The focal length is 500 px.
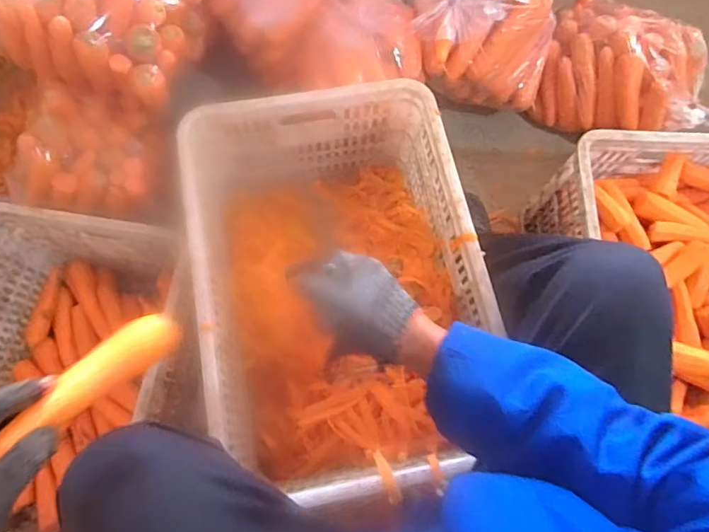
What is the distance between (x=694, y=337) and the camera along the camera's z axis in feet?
2.679

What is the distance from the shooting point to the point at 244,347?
0.883 m

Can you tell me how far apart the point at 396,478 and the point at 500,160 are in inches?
29.65

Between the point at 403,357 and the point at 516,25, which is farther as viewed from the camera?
the point at 516,25

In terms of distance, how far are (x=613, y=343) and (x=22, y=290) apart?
0.949 meters

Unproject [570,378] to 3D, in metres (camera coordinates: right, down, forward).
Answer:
(0.190, 0.098, 0.441)

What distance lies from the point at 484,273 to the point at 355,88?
0.359 m

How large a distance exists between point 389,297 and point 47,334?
75.7cm

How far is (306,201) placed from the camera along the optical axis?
3.216 ft

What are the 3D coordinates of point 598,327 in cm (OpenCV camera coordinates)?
(25.5, 6.4, 52.5)

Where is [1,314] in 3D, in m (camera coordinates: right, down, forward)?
(-0.601, 0.082, 0.846)

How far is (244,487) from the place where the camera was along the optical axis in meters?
0.513

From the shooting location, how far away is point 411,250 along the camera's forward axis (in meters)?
0.905

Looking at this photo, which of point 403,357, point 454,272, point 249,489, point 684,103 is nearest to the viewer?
point 403,357

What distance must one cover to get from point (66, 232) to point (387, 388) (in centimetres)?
57.9

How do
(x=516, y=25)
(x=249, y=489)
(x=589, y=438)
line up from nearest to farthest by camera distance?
(x=589, y=438) → (x=249, y=489) → (x=516, y=25)

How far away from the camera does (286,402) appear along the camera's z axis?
0.868 metres

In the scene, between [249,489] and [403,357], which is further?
[249,489]

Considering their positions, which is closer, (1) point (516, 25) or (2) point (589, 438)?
(2) point (589, 438)

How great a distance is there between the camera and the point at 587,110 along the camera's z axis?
1.069m

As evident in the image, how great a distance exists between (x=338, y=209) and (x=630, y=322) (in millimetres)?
581

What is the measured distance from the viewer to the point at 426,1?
95.9cm

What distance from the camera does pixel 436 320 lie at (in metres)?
0.809
